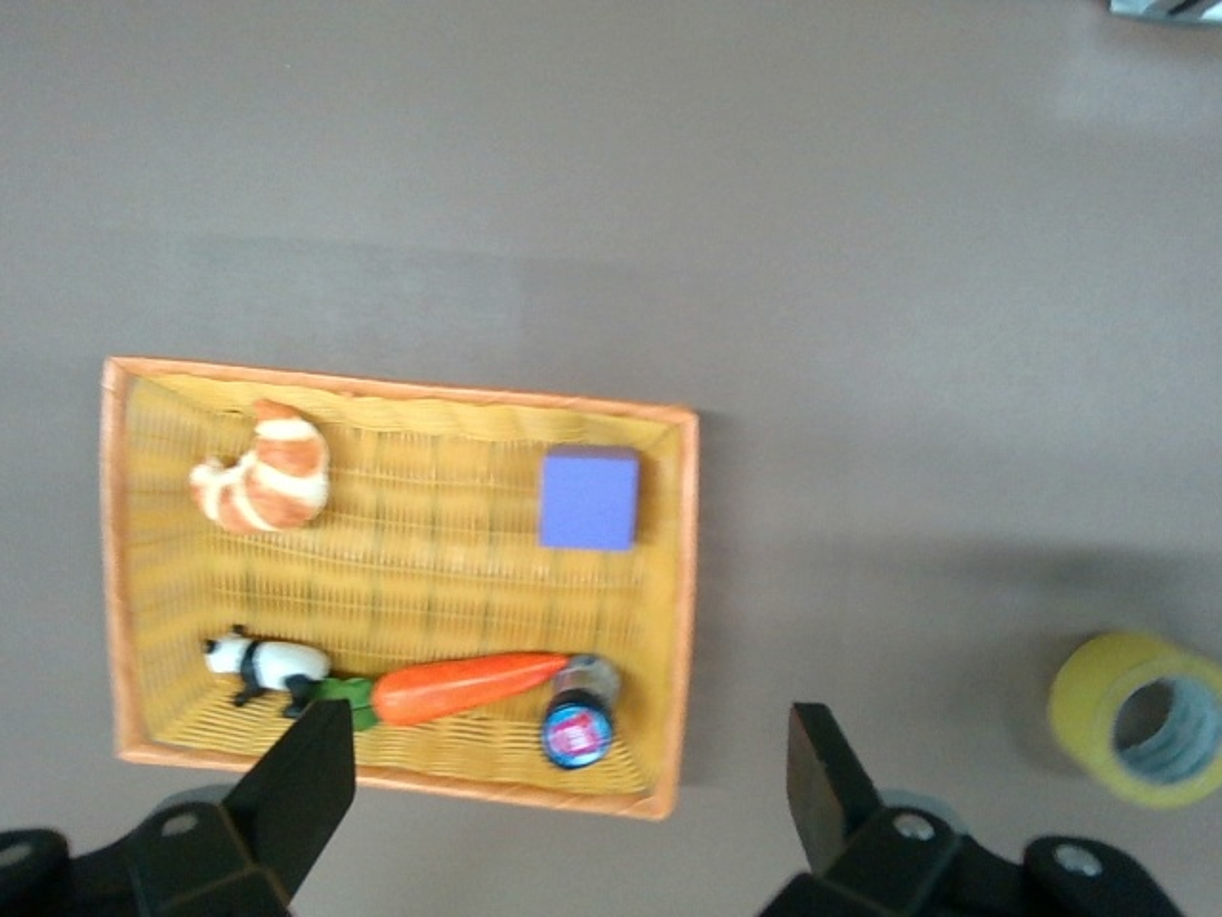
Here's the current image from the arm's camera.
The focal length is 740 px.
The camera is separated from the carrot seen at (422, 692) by 53cm.
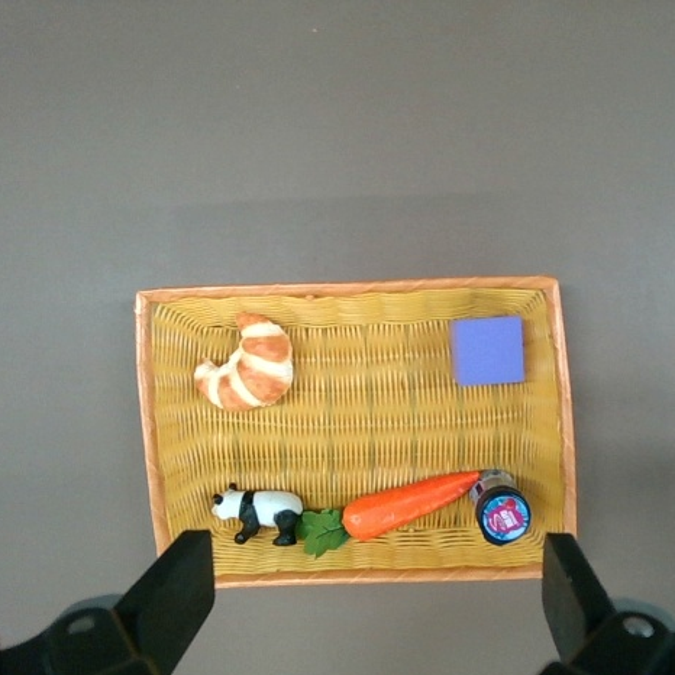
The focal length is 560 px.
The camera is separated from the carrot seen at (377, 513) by 55cm.
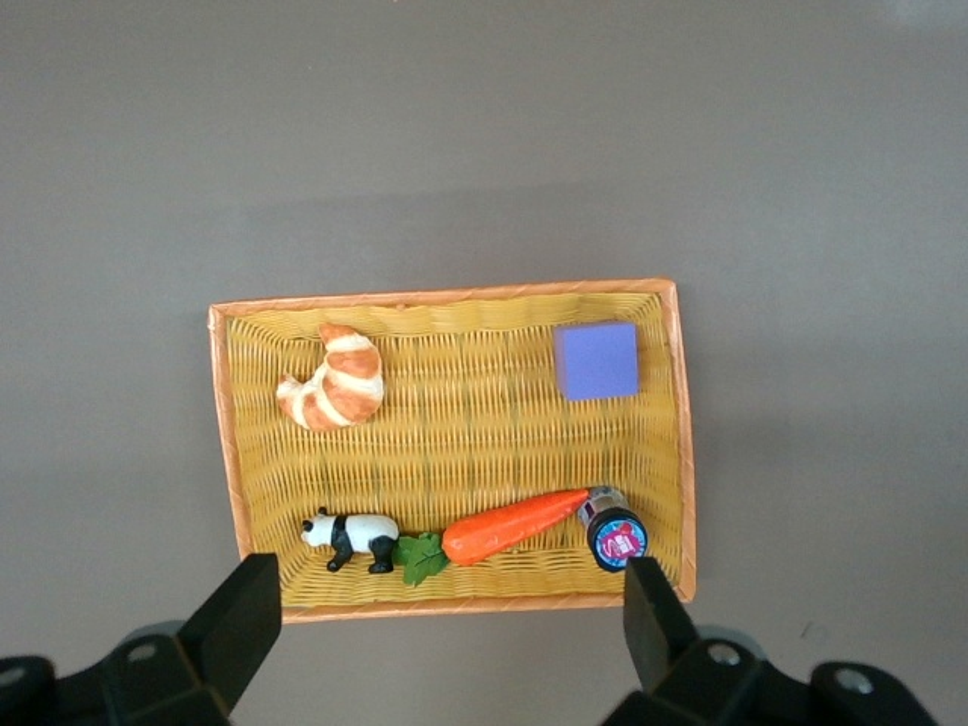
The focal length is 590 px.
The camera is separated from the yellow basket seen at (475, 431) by 56cm.
